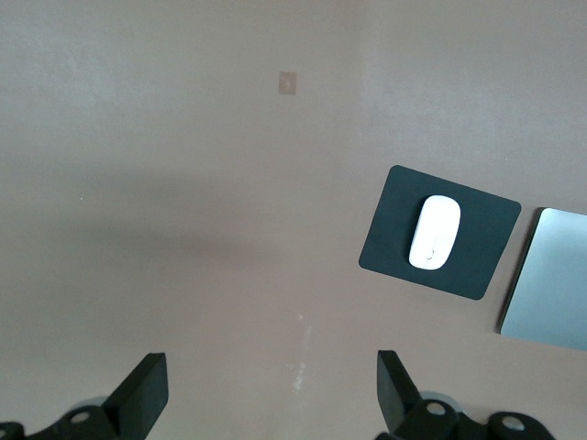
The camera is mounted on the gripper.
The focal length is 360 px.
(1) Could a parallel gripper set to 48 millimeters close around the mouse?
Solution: No
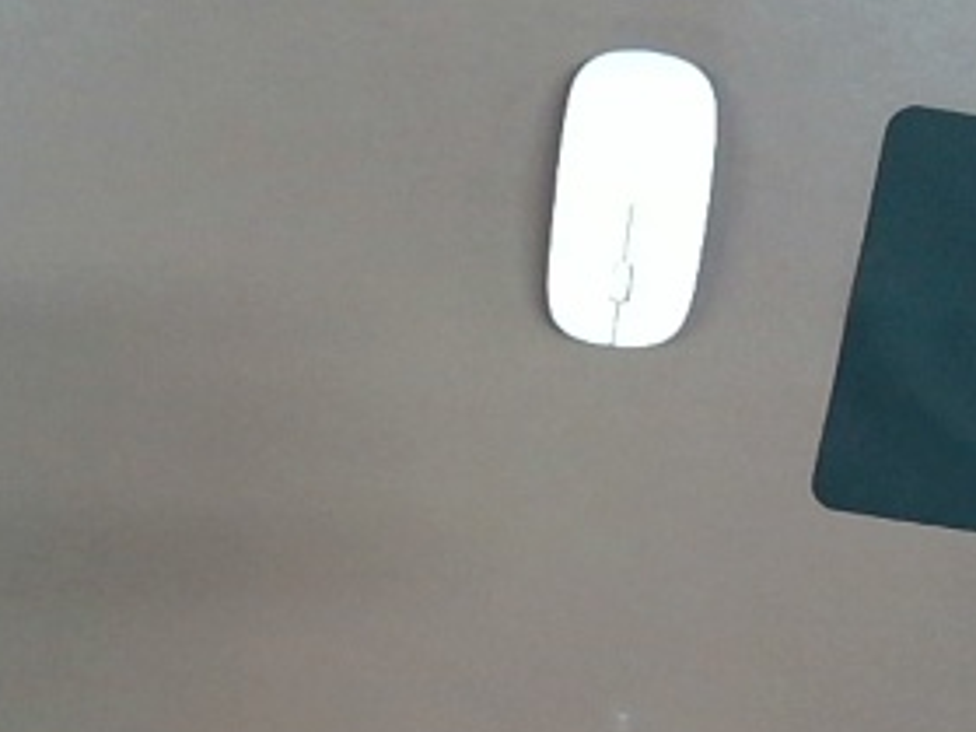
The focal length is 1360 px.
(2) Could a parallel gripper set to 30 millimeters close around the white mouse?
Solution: No
